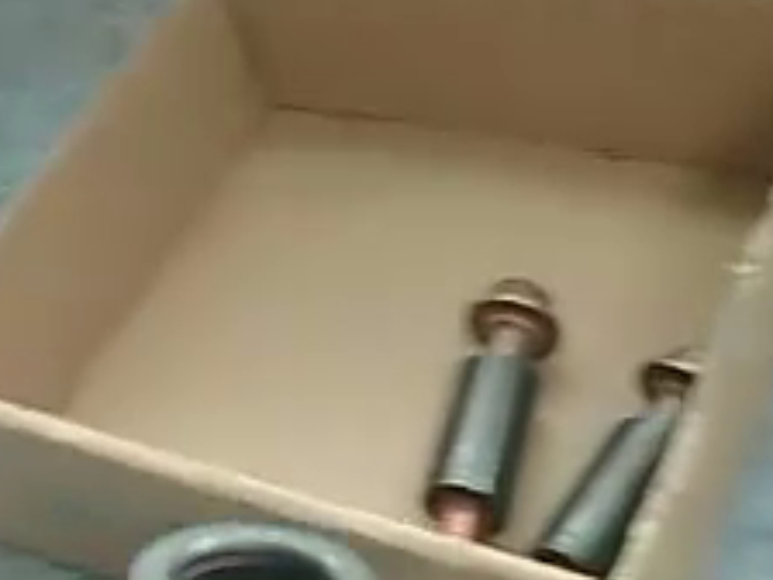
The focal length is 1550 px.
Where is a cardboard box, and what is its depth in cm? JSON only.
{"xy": [205, 326], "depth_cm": 37.3}
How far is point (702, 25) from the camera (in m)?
0.335
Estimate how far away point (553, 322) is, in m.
0.330
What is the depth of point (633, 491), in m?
0.295
